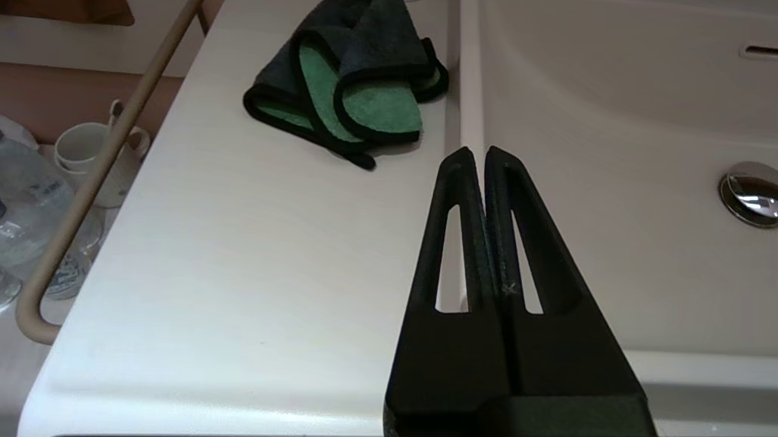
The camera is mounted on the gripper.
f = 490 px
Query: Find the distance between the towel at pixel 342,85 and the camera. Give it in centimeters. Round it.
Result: 36 centimeters.
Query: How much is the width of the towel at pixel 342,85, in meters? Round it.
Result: 0.13 meters.
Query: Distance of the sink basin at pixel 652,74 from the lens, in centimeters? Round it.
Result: 48 centimeters.
